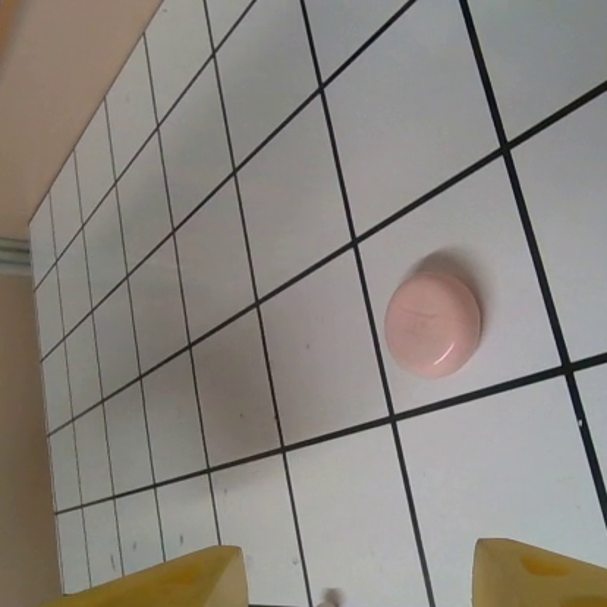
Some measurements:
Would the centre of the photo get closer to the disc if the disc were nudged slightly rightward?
no
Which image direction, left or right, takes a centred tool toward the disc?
right
